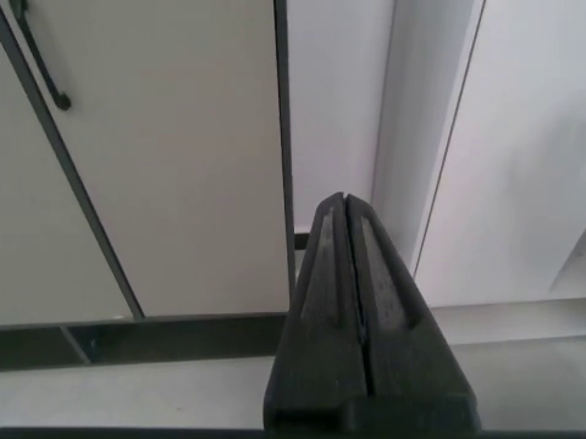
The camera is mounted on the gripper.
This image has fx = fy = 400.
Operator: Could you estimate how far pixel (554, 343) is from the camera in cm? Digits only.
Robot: 71.9
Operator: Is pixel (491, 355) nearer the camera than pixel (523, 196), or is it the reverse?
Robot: pixel (523, 196)
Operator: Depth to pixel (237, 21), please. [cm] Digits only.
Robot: 38.8
